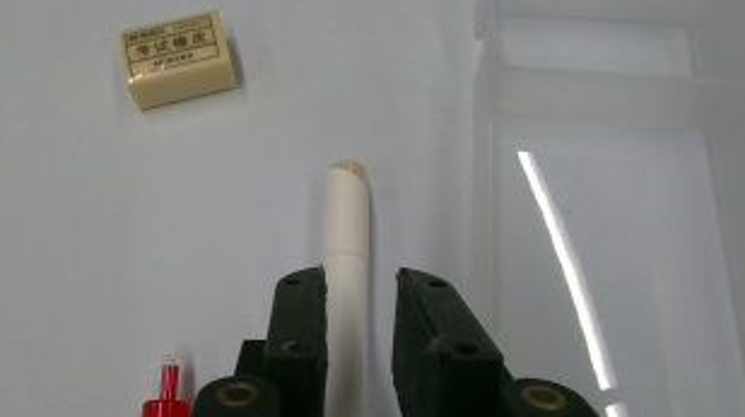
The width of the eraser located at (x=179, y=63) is 31mm.
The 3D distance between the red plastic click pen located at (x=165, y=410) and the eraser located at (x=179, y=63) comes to 101mm.
